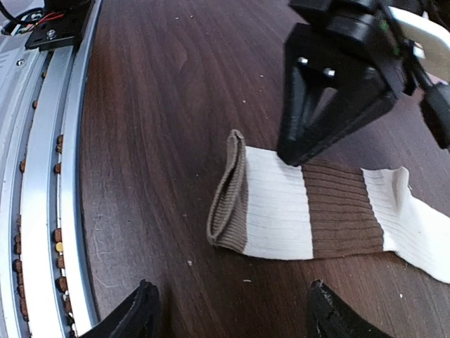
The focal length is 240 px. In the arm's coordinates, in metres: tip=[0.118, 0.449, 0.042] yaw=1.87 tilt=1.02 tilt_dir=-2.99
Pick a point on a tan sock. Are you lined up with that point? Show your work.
Tan sock: at (275, 210)
Where the gripper would land if lowered straight down: (220, 298)
Gap right in the picture ≈ 0.037 m
Gap up in the picture ≈ 0.055 m
Picture right, in the arm's axes = (cos(yaw), sin(yaw)) = (cos(1.87), sin(1.87)) = (-0.295, 0.956)
Picture up, in the arm's axes = (-sin(yaw), cos(yaw)) = (-0.956, -0.295)
Move = gap right × picture right + gap up × picture up = 0.037 × (-0.295, 0.956) + 0.055 × (-0.956, -0.295) = (-0.063, 0.019) m
Goal = tip + move = (0.118, 0.449) + (-0.063, 0.019) = (0.055, 0.468) m
Length of the move = √((-0.063)² + 0.019²) = 0.066 m
Lined up (within 0.02 m)? 0.066 ≥ 0.02, so no
